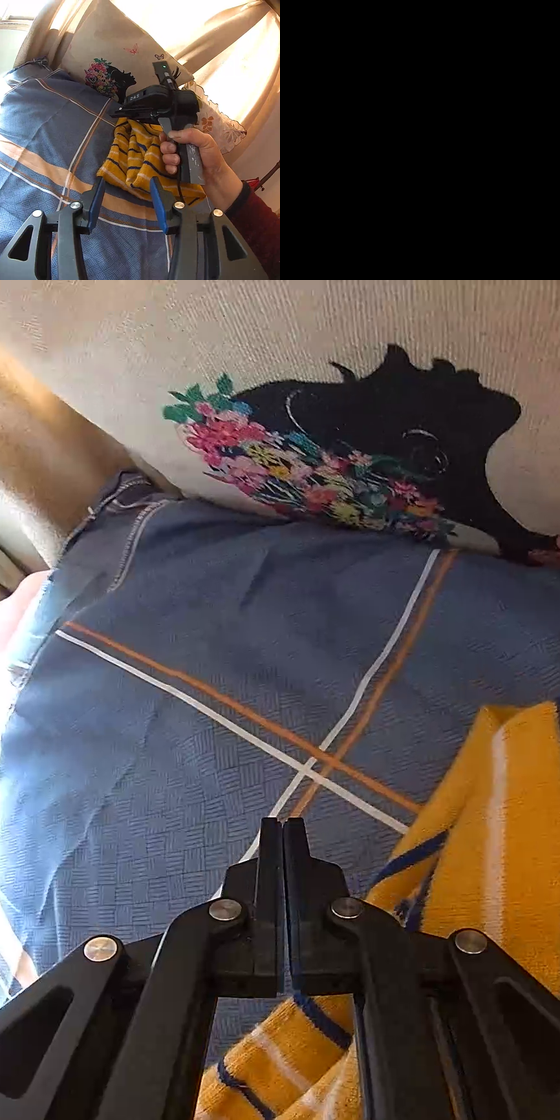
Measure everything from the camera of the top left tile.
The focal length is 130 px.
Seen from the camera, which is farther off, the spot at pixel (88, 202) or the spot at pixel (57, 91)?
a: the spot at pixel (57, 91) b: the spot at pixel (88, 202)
a
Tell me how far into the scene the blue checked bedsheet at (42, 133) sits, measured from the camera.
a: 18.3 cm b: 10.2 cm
a
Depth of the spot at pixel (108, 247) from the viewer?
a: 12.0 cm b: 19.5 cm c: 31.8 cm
a
